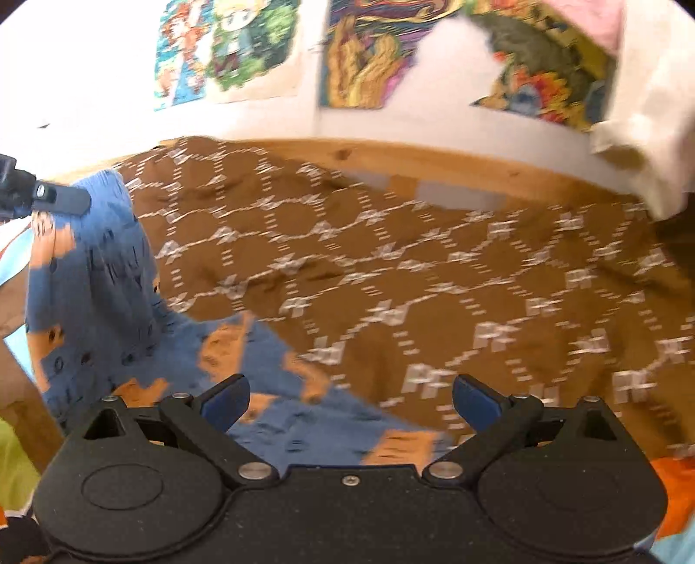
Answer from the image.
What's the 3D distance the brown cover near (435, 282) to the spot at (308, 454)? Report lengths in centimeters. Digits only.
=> 21.8
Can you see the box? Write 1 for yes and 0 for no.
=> 0
